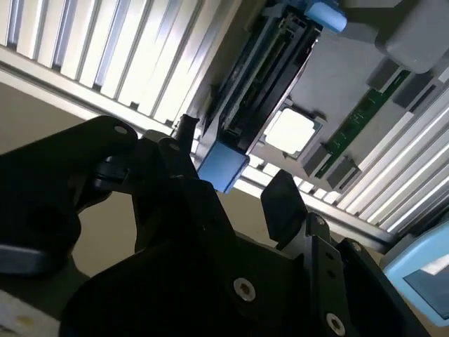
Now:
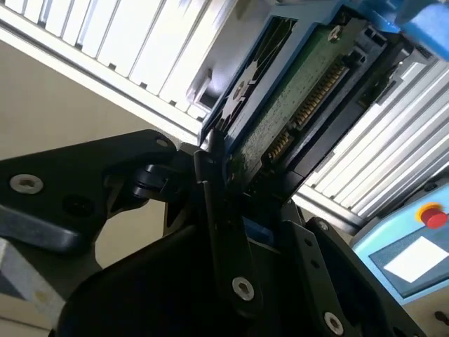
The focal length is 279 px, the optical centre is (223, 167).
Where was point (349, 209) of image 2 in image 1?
[377, 226]
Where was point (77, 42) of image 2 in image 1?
[54, 64]
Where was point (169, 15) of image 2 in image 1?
[155, 24]
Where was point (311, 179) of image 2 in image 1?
[332, 197]
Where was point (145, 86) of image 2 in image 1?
[136, 106]
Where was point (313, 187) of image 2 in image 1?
[334, 205]
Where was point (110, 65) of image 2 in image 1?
[94, 86]
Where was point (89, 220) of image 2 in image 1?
on the gripper
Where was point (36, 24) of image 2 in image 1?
[6, 47]
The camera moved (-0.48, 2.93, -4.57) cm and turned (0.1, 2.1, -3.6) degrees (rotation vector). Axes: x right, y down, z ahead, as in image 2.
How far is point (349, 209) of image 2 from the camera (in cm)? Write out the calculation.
Same point in image 1: (377, 226)
Lens distortion: small
With the camera's turn undone = (377, 226) rotated by (-0.1, -2.1, 3.6) degrees = (360, 234)
Disparity in y = 234 - 209 = 25 px
Pixels from centre = 234 - 167 = 67 px
Depth = (focal length * move down - pixels from centre * move ahead) / disparity = (279 * 2.93 - 67 * (-4.57)) / 25 = (817.47 - (-306.19)) / 25 = 1123.66 / 25 = 44.9 cm
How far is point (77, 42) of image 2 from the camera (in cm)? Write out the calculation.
Same point in image 1: (54, 64)
Lens distortion: small
With the camera's turn undone = (54, 64) rotated by (-0.1, -2.1, 3.6) degrees = (47, 51)
Disparity in x = 47 - 77 = -30 px
Pixels from centre = 47 - 223 = -176 px
Depth = (focal length * move right - pixels from centre * move ahead) / disparity = (279 * (-0.48) - (-176) * (-4.57)) / (-30) = (-133.92 - 804.32) / (-30) = -938.24 / (-30) = 31.3 cm
